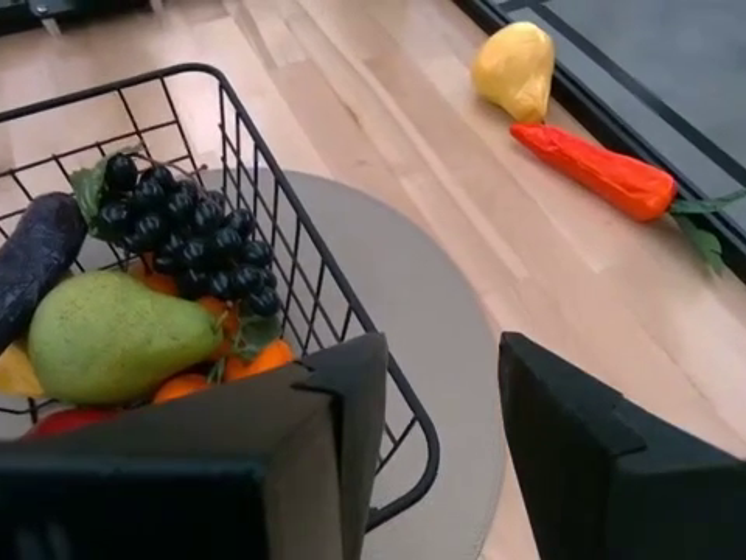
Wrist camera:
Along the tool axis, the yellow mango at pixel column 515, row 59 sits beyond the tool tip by four hundred millimetres.
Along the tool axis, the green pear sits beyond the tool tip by one hundred forty-one millimetres.
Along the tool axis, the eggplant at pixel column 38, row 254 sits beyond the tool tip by one hundred seventy-two millimetres.
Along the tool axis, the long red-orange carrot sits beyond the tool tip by three hundred twenty-four millimetres.
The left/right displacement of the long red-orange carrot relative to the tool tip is one hundred ninety-seven millimetres to the right.
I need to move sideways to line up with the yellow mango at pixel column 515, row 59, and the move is one hundred nine millimetres to the right.
